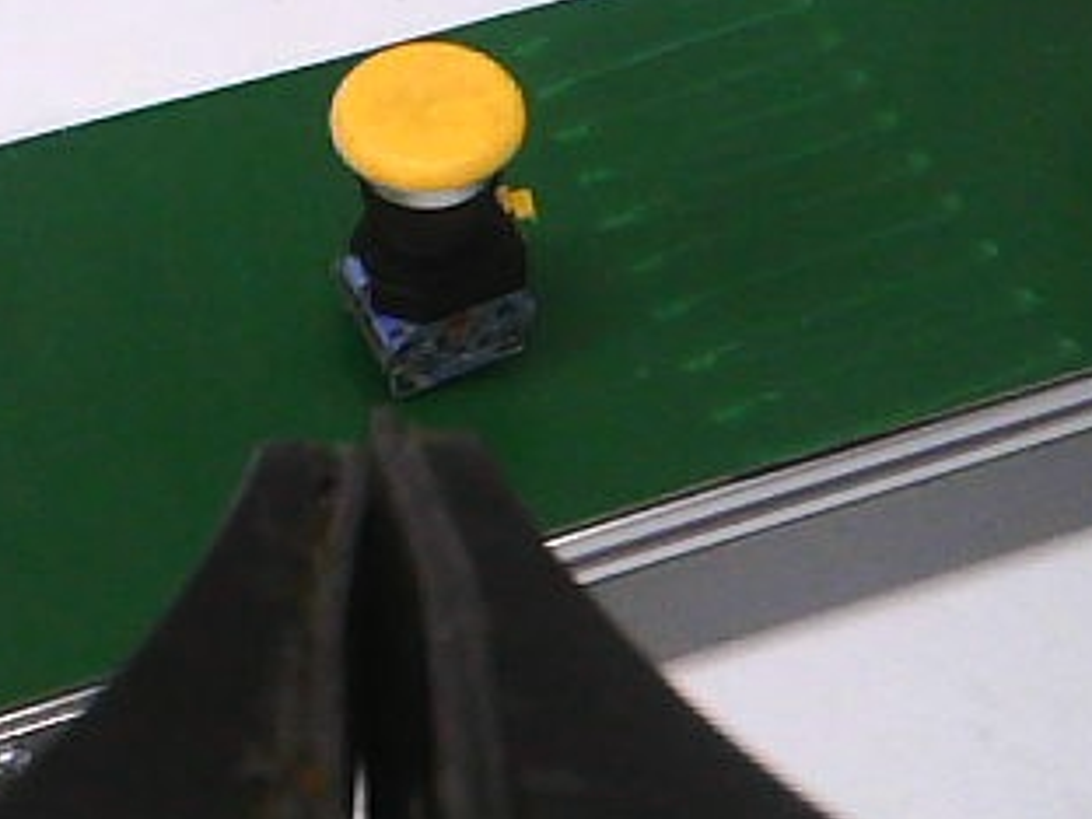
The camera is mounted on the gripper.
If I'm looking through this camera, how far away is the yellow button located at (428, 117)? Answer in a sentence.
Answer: Seen from the camera, the yellow button located at (428, 117) lies at a depth of 31.4 cm.
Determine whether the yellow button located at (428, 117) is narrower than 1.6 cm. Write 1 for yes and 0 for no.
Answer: 0
